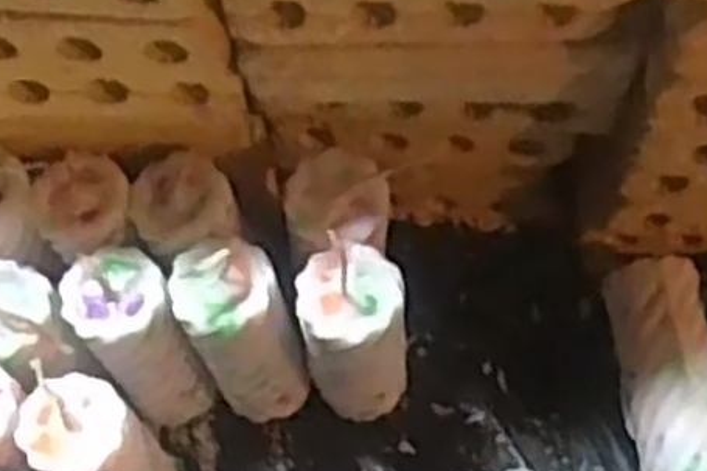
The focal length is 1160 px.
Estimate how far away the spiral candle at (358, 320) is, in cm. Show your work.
Opposite edges: (348, 241), (357, 422)
Real span ≈ 9.7 cm
Span in pixels = √((357 − 348)² + (422 − 241)²) = 181 px
Depth = focal length × real span ÷ span in pixels = 1160 × 9.7 ÷ 181 = 62.2 cm
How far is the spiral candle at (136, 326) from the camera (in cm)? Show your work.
Opposite edges: (94, 251), (172, 429)
Real span ≈ 10.4 cm
Span in pixels = √((172 − 94)² + (429 − 251)²) = 194 px
Depth = focal length × real span ÷ span in pixels = 1160 × 10.4 ÷ 194 = 62.2 cm
